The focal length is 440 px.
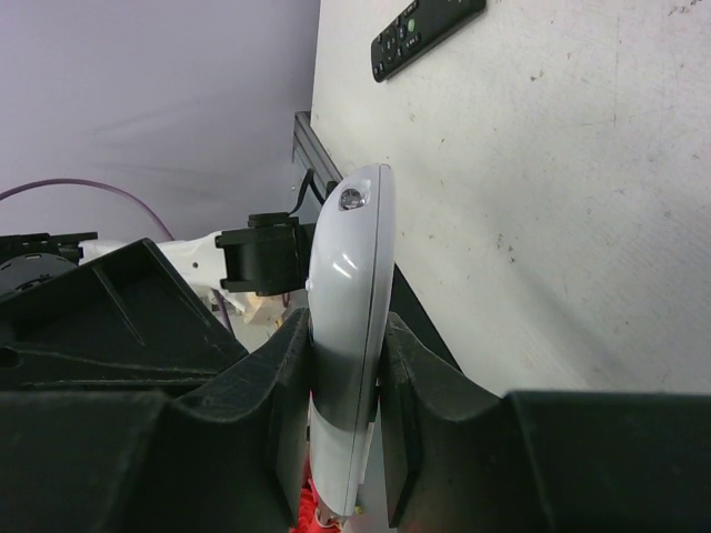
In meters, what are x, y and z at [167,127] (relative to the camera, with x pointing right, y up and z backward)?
(-0.278, 0.206, -0.651)

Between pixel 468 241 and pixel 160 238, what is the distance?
0.61m

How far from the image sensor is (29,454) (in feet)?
0.10

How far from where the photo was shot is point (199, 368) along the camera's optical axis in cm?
15.2

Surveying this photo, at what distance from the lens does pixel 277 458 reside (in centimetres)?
7.4

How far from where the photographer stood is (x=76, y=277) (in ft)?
0.56

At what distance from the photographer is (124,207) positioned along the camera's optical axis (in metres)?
0.71

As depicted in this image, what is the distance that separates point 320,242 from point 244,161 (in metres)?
0.67

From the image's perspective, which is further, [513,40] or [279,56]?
[279,56]

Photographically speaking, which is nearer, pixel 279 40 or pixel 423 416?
pixel 423 416

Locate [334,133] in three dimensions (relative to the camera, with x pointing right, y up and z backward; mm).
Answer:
(-24, 170, -566)

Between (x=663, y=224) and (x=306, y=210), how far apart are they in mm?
575

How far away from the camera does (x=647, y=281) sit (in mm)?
197

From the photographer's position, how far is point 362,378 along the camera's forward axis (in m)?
0.12

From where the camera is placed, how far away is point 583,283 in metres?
0.23

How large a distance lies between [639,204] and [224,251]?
1.239 ft

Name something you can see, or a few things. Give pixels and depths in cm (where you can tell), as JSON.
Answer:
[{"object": "black remote", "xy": [428, 31], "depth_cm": 31.3}, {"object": "small clear lens", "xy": [352, 198]}]

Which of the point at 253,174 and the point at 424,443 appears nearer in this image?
the point at 424,443
